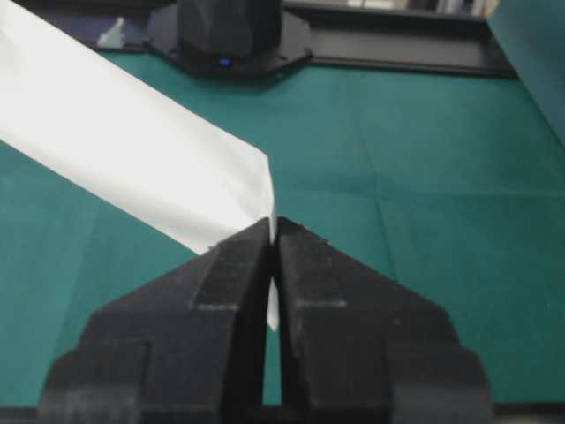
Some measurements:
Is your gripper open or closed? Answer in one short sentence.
My gripper is closed, with its fingertips together.
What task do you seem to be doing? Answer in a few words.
Handling a white cloth, perhaps folding it.
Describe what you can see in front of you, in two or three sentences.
Dark gripper fingers reach up from the bottom of the view, with a plain white piece of cloth-like material at their tips that stretches off to the upper left. Beneath is a dark green surface with visible crease lines. Along the far side there is a dark bar and a black mechanical-looking part with a small blue light.
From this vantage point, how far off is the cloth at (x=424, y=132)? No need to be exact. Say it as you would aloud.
Forty-three centimetres.
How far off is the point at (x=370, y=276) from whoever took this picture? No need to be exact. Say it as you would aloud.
Eleven centimetres.
